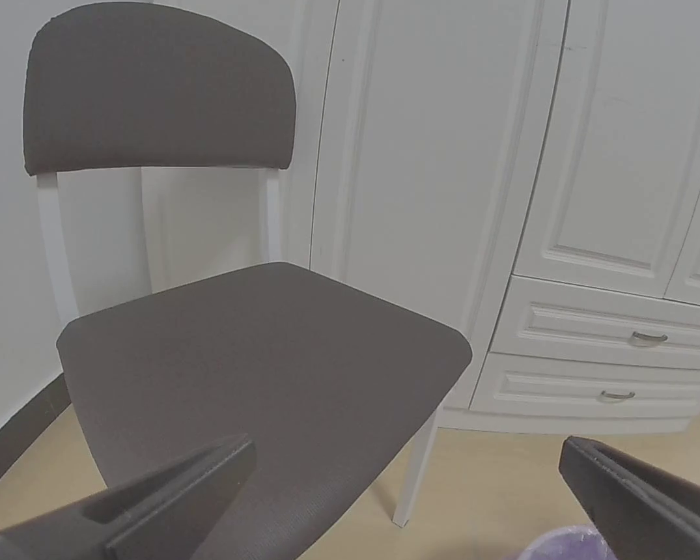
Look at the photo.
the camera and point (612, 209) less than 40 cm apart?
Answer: No
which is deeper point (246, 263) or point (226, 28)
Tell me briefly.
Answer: Point (246, 263) is further.
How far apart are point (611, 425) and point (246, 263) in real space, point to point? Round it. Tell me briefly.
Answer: Approximately 104 cm.
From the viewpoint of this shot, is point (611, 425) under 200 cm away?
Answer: Yes
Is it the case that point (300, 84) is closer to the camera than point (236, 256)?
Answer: Yes
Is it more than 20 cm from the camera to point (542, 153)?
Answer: Yes
